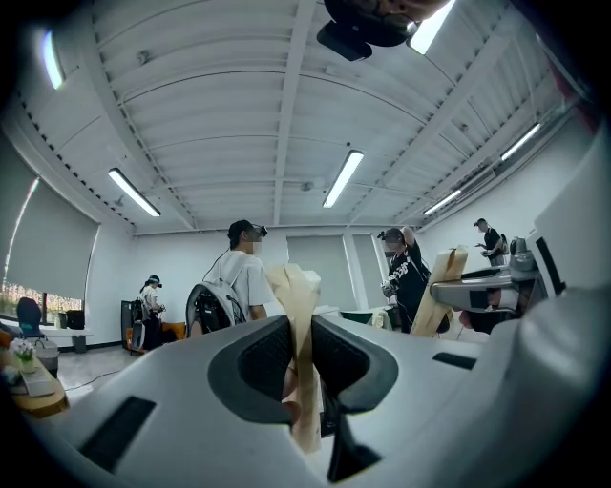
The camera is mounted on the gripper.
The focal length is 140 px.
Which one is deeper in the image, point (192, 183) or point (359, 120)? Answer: point (192, 183)
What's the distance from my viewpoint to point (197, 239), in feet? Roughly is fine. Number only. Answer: 9
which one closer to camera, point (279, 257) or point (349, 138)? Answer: point (349, 138)
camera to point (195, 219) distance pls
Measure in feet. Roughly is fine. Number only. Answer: 8
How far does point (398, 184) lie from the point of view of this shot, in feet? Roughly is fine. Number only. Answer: 8
